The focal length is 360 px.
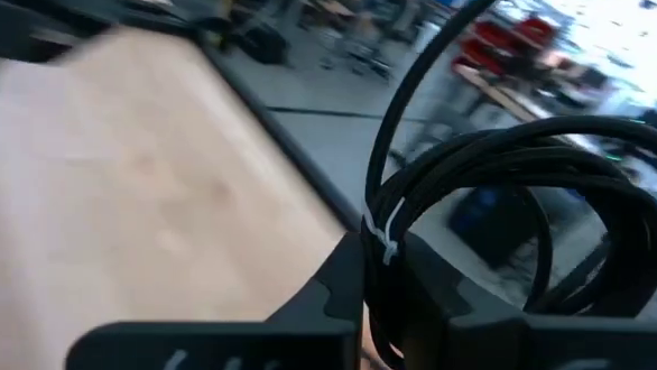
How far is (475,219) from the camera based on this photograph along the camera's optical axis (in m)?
2.454

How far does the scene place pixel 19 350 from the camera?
0.217 metres

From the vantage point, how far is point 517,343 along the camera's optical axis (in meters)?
0.038

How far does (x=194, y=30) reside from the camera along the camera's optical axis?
0.651m

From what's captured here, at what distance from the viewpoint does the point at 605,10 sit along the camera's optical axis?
10.301 ft

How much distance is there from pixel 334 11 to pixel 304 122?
185.6cm

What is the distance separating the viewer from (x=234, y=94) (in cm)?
58.5

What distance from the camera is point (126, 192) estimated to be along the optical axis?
341mm

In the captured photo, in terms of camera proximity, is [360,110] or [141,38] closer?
[141,38]

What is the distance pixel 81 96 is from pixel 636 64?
417.1cm

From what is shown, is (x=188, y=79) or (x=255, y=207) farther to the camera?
(x=188, y=79)

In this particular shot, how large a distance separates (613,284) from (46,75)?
530 millimetres

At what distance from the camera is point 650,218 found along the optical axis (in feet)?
0.396

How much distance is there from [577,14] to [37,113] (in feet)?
13.501

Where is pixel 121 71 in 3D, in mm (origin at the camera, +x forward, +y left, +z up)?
(486, 277, 152)

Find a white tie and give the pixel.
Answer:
[387,247]

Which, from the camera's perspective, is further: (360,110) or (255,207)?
(360,110)

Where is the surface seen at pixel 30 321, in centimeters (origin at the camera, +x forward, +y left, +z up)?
(23.0, 18.8, -8.6)
